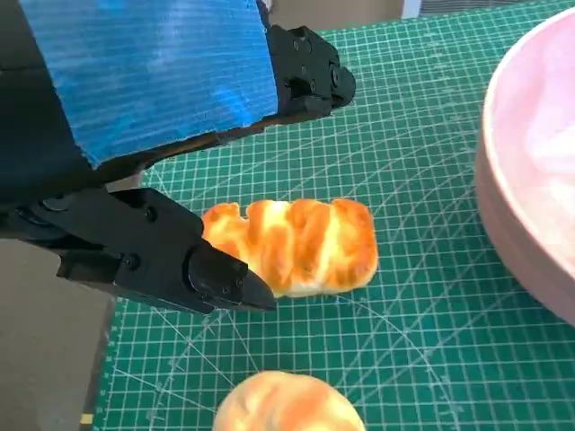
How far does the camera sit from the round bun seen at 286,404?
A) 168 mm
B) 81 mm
A) 168 mm
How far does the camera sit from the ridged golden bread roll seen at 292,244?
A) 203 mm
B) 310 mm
A) 203 mm
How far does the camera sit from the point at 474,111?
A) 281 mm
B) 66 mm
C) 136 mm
A) 281 mm
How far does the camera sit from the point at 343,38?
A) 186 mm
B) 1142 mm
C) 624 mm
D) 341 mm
D) 341 mm
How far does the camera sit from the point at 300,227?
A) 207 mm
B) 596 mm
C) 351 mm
A) 207 mm
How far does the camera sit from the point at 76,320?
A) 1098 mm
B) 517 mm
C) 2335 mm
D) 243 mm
D) 243 mm
